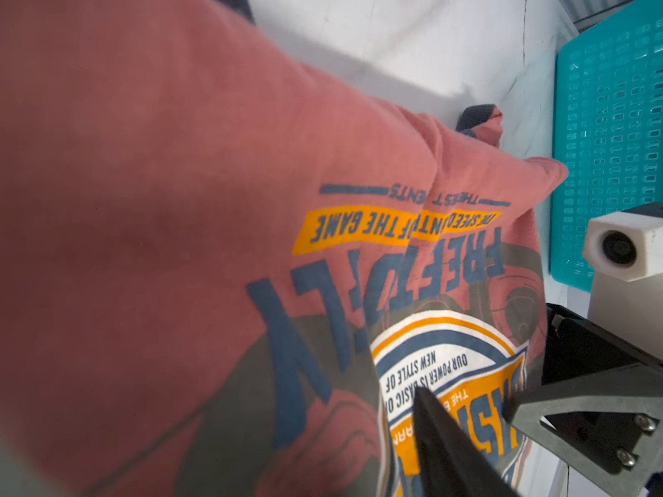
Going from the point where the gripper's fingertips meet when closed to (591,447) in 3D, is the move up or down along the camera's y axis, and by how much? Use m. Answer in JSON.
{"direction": "down", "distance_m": 0.053}

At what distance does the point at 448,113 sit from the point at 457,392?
142 millimetres

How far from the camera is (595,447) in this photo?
0.152 metres

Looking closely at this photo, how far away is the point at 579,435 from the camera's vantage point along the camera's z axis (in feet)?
0.505

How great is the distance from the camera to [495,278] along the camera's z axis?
0.545 ft

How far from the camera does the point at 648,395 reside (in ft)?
0.436

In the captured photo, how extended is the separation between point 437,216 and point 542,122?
27.4 cm

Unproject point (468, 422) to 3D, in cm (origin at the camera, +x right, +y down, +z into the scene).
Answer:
(6.7, 7.9, 13.5)

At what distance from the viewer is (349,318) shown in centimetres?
9.5

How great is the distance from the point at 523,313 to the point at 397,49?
15.8cm

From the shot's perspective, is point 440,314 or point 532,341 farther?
point 532,341

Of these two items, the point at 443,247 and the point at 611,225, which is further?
the point at 611,225

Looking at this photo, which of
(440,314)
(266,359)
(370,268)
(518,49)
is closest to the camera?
(266,359)

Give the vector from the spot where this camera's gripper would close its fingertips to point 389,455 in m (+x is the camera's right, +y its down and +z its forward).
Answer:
(0.019, 0.019, 0.004)

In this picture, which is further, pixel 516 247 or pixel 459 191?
pixel 516 247

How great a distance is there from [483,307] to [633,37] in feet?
1.125

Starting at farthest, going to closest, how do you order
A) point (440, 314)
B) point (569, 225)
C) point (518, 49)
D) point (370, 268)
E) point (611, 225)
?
point (569, 225) → point (518, 49) → point (611, 225) → point (440, 314) → point (370, 268)

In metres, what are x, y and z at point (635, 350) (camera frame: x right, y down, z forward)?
(0.182, 0.057, 0.162)

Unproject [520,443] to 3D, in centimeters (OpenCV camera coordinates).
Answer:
(10.9, 10.5, 15.8)

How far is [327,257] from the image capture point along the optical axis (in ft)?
0.298

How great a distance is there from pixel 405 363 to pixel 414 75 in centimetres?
12.7

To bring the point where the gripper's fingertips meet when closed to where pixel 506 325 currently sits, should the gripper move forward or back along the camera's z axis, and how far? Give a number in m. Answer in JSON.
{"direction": "forward", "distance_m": 0.067}

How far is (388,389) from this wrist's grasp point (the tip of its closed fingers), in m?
0.027

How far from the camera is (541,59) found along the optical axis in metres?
0.274

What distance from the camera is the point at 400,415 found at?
113mm

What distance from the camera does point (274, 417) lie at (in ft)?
0.243

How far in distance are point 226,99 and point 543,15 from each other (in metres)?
0.362
